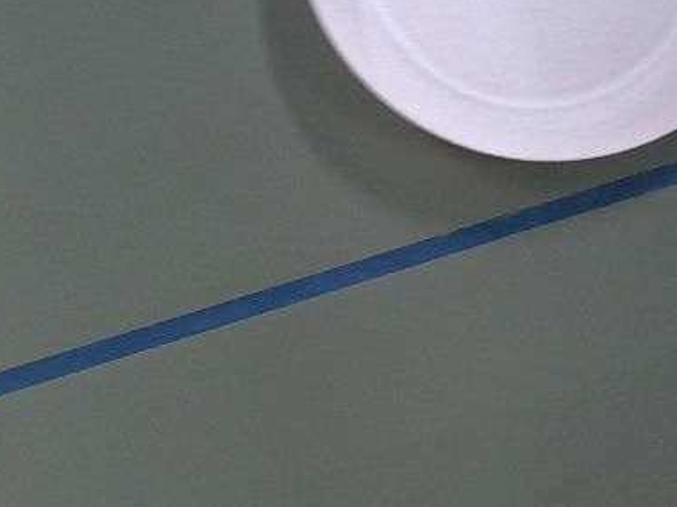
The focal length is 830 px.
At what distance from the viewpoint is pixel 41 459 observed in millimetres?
366

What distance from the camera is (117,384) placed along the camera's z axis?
0.370 metres

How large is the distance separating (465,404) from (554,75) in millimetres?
156

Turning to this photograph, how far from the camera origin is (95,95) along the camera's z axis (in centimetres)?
38.3

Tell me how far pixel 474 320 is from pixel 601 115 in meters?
0.110

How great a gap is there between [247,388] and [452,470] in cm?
9.9

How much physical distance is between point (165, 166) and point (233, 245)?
0.047m

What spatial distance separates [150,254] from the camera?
376 mm

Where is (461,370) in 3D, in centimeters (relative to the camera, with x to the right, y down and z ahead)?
(5.6, 5.3, 37.2)

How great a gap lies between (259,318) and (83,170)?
0.339 ft

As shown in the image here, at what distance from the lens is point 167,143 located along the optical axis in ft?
1.251

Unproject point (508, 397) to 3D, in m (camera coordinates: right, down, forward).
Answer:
(0.077, 0.065, 0.371)

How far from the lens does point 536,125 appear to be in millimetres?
374

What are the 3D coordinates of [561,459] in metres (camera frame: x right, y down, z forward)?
(0.101, 0.093, 0.368)

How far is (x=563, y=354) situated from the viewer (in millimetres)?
374

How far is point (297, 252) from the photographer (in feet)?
1.238

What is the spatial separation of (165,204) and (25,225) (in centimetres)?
6.2

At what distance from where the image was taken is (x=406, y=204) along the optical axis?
380mm
